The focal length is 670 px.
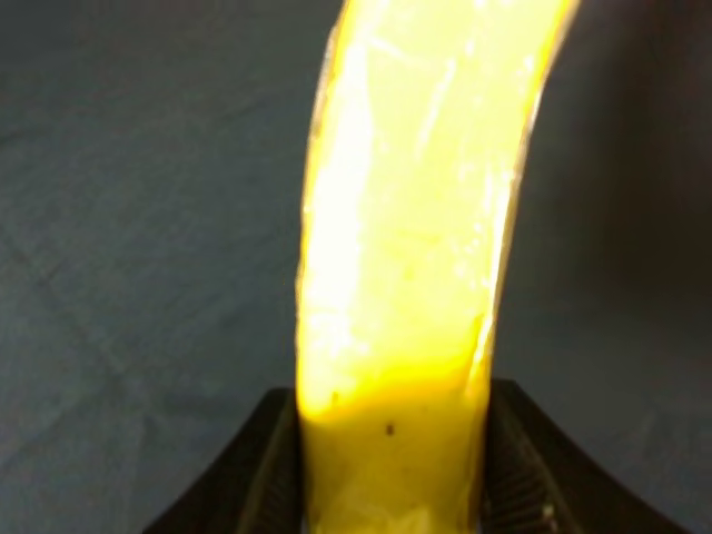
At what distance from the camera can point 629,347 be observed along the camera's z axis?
0.925ft

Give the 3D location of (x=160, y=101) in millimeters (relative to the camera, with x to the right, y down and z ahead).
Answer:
(-83, -69, 290)

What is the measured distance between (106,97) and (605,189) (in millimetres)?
212

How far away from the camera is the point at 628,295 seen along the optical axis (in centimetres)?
27.9

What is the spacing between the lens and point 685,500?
0.29 m

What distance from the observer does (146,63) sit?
0.946 ft

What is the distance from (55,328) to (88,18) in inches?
5.44

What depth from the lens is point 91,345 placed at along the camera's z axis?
312 millimetres

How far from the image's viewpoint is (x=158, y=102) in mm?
290

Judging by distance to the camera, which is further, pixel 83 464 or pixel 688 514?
pixel 83 464

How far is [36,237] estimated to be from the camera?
30.7 centimetres

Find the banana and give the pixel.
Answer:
(413, 255)

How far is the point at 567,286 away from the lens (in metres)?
0.28

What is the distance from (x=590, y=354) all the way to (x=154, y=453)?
20.1 centimetres

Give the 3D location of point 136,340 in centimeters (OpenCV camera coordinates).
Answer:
(-9.9, 3.5, 30.9)

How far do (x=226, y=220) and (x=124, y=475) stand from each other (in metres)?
0.13

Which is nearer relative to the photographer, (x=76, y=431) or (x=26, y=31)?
(x=26, y=31)
